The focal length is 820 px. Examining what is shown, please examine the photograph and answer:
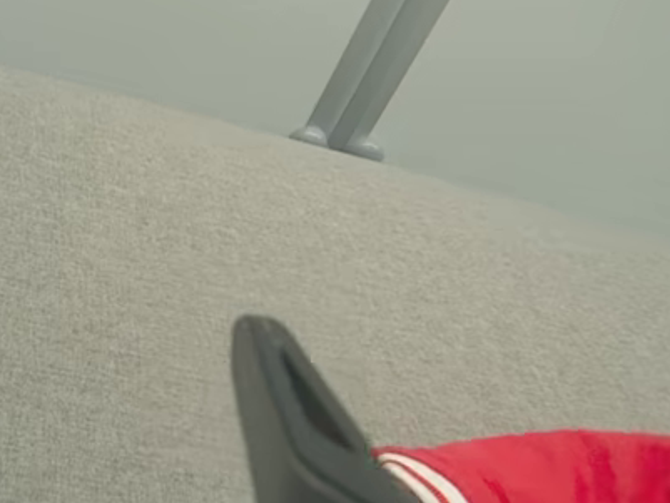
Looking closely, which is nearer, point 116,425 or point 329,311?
point 116,425

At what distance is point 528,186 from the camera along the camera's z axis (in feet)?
3.172

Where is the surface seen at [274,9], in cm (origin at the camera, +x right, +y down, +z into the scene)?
(-5.4, -21.8, 76.3)

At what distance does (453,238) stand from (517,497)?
0.641 feet

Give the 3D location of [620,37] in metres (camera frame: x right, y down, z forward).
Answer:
(0.250, -0.197, 0.888)

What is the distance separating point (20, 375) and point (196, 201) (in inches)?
5.85

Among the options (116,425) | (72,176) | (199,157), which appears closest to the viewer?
(116,425)

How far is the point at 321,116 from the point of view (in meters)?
0.846

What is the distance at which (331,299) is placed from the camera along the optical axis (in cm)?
35.6

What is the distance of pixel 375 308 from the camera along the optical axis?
14.41 inches

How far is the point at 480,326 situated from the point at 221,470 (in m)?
0.170

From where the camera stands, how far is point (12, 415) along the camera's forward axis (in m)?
0.231

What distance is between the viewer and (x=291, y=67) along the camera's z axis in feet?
2.629

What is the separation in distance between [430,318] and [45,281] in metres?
0.170

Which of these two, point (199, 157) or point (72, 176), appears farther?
point (199, 157)

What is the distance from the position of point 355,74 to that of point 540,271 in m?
0.407

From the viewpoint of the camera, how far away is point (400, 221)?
45.1cm

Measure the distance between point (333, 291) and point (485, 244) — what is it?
0.131 metres

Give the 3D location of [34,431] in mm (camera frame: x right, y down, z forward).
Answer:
(-87, 54, 231)

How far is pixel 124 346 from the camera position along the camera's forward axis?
27.7cm

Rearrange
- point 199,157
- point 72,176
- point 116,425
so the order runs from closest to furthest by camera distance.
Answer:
1. point 116,425
2. point 72,176
3. point 199,157

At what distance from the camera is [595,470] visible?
12.15 inches
